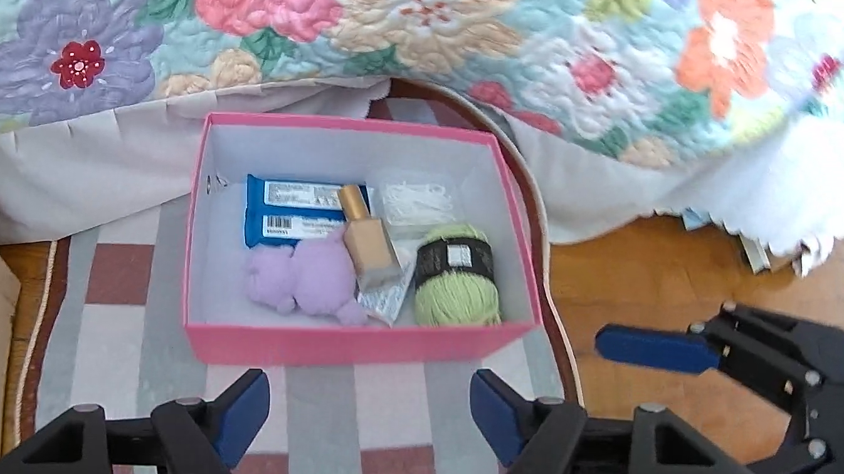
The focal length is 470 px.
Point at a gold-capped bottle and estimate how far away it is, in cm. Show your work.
Location: (367, 240)
Opposite edges: (348, 184), (382, 285)
Size in pixels = √((382 - 348)² + (285 - 184)²) = 107 px
True size ≈ 10.7 cm
Distance = focal length · true size / size in pixels = 470 · 10.7 / 107 = 47.0 cm
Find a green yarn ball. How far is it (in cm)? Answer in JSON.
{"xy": [458, 284], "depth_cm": 40.5}
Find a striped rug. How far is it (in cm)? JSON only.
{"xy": [110, 334], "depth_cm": 38.9}
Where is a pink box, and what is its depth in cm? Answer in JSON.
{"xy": [361, 344], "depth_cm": 36.2}
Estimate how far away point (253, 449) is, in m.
0.371
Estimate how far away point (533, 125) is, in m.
0.435
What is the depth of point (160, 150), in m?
0.424
